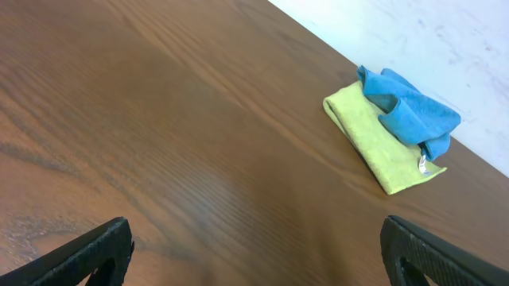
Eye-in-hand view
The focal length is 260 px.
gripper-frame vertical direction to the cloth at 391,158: down
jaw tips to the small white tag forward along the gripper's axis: 292 millimeters
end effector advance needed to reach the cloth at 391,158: 265 millimeters
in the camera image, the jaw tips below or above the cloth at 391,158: below
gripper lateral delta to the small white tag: 278 millimeters right
